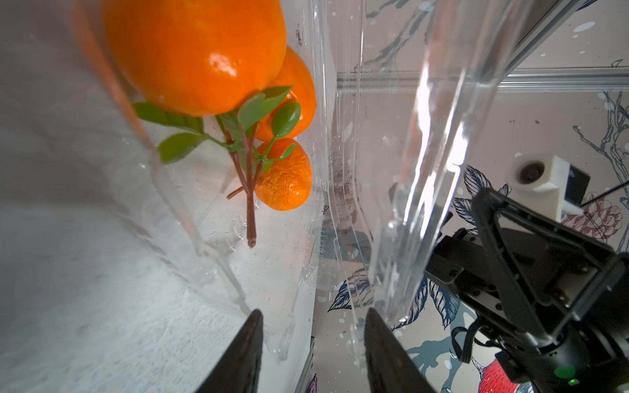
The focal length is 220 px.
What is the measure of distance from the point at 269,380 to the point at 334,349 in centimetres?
40.2

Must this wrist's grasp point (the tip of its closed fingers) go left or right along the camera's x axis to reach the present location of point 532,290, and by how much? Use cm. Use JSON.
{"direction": "right", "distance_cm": 12.5}

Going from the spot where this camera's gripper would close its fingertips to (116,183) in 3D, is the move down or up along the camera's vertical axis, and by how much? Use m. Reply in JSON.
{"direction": "up", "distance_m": 0.054}

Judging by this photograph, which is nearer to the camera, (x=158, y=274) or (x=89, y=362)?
(x=89, y=362)

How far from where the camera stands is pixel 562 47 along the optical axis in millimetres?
497

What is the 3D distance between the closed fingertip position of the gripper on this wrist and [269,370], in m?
0.27

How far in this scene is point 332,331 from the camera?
63.6 cm

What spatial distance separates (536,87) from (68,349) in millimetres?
889

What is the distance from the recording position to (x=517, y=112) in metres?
0.58

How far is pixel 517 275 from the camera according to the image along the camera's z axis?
128 millimetres

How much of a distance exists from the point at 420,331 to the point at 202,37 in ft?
2.32

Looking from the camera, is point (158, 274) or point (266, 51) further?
point (158, 274)

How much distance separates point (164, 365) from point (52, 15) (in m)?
0.15

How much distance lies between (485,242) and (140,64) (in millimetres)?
182

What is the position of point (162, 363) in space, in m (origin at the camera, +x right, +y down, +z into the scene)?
(-0.085, 0.090, 0.124)

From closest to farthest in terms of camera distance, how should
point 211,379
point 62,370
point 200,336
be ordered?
point 211,379 < point 62,370 < point 200,336

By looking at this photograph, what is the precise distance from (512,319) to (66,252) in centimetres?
22.3

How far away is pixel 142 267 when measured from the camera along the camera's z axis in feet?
0.35

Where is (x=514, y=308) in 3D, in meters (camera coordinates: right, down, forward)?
(0.119, 0.064, 0.131)

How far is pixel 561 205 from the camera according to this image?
176 millimetres

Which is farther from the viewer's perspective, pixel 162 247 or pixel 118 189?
pixel 162 247

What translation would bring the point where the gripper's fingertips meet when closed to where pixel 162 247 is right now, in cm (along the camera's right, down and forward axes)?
(-8.0, -2.3, 2.2)

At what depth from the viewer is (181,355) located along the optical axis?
5.41 inches

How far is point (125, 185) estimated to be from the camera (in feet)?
0.31

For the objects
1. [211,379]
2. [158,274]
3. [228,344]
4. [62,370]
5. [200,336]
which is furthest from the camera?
[228,344]

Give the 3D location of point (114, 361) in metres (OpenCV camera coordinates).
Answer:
(-0.089, 0.071, 0.098)

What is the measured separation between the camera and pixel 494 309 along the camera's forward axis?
16.6cm
